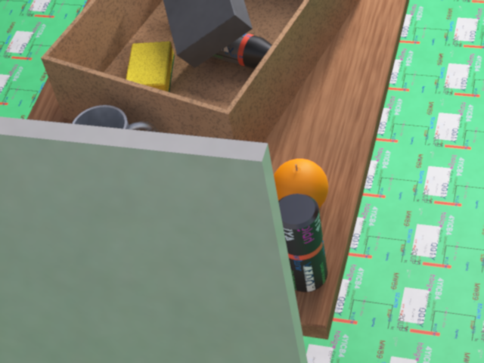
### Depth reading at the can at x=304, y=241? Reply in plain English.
The distance from the camera to the can at x=304, y=241 comes out to 4.1 feet.

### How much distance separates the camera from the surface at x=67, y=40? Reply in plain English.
Relative to the camera, the surface at x=67, y=40 sits at a depth of 5.0 feet.

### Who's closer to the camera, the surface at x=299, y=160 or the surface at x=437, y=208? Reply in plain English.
Of the surface at x=299, y=160 and the surface at x=437, y=208, the shallower in depth is the surface at x=299, y=160.

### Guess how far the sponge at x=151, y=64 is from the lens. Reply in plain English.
Along the camera's viewing axis, the sponge at x=151, y=64 is 5.2 feet out.

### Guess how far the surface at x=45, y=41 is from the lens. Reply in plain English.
The estimated depth of the surface at x=45, y=41 from the camera is 9.2 feet.

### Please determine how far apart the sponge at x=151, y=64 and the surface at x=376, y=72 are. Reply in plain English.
Taking depth into account, the sponge at x=151, y=64 and the surface at x=376, y=72 are 1.1 feet apart.

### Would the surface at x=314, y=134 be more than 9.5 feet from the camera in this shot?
No.

